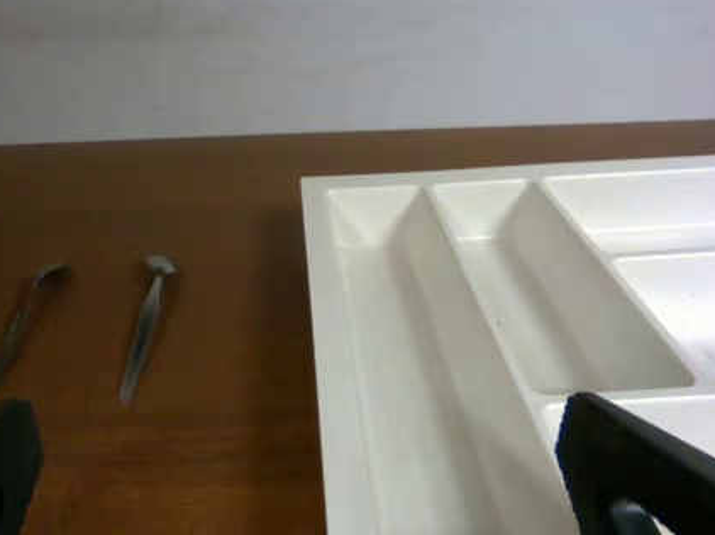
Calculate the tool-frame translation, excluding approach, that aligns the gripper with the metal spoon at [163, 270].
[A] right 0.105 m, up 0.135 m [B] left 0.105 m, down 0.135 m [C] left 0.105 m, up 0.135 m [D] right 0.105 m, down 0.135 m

[B]

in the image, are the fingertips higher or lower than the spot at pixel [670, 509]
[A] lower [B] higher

[B]

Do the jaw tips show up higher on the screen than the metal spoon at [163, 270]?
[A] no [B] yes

[A]

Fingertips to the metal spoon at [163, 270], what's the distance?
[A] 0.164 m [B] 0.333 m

[B]

